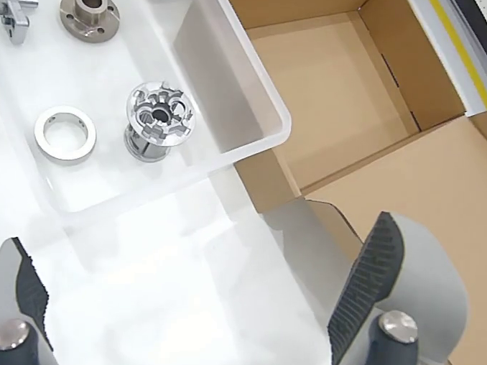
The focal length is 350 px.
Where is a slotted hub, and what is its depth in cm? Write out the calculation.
Pixel: (156, 117)
Edge pixels: (128, 119), (193, 124)
Size in pixels = √((193 − 128)² + (124 − 119)²) = 65 px
Actual size ≈ 5.3 cm
Depth = focal length × actual size / size in pixels = 350 × 5.3 / 65 = 28.5 cm
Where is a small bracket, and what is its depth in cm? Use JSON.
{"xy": [15, 14], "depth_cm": 28.7}
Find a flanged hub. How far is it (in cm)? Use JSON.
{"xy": [87, 14], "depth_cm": 31.1}
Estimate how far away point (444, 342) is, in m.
0.082
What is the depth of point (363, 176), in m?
0.326
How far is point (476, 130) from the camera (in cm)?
41.0
